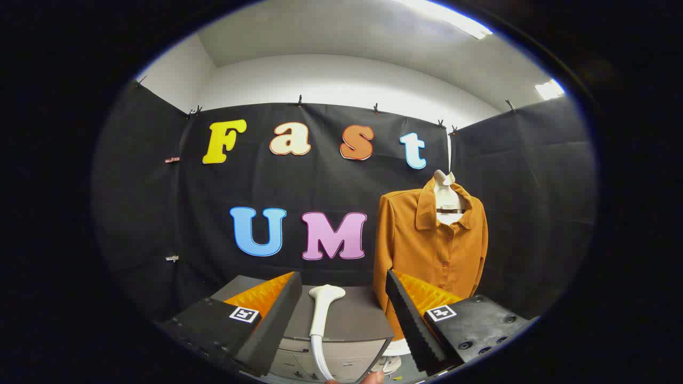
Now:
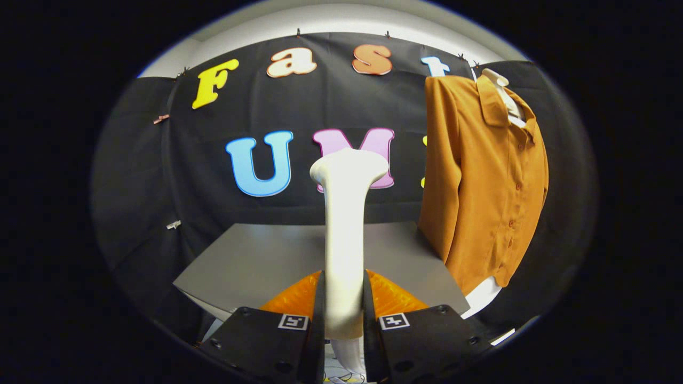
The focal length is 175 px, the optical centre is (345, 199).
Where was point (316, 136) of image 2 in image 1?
[304, 217]
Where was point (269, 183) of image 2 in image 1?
[263, 247]
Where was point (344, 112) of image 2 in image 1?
[328, 195]
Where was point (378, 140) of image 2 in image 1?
[353, 223]
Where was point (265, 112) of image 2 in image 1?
[265, 187]
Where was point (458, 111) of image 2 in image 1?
[395, 225]
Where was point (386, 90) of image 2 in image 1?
[364, 175]
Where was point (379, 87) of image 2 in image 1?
[359, 172]
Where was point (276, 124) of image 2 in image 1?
[273, 201]
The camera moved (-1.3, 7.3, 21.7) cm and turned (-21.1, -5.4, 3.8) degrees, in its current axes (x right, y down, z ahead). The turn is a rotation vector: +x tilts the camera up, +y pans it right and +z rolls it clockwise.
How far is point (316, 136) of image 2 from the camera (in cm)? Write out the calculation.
Same point in image 1: (304, 217)
Lens distortion: too large to triangulate
Depth by eye ≈ 69.3 cm
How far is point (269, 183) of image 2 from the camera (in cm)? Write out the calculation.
Same point in image 1: (263, 247)
Lens distortion: too large to triangulate
Depth by eye ≈ 73.4 cm
